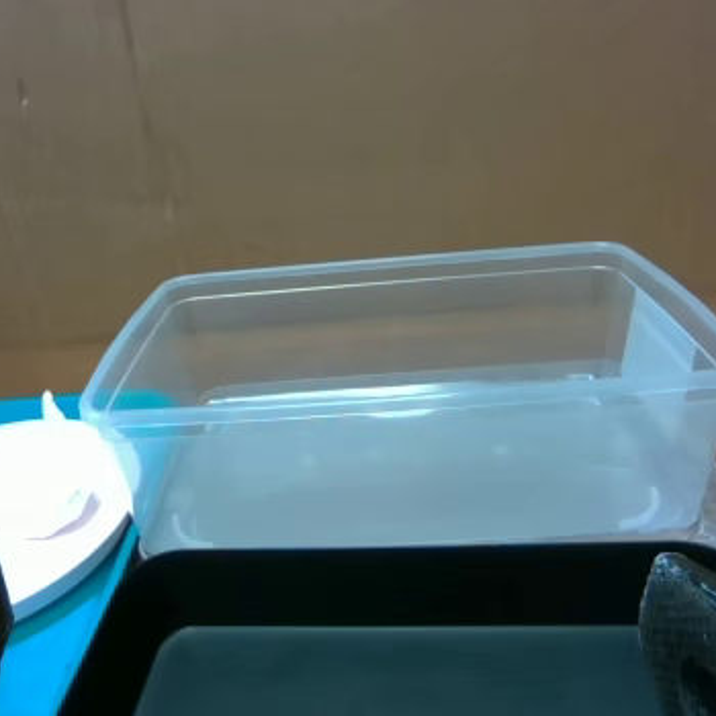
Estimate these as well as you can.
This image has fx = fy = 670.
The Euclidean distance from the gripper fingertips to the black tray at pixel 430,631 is 235 mm.
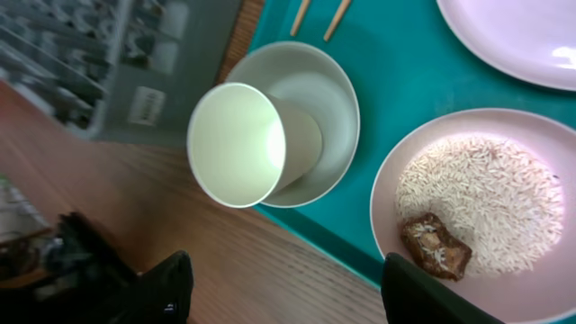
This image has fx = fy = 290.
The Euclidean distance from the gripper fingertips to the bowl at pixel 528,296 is 162 mm.
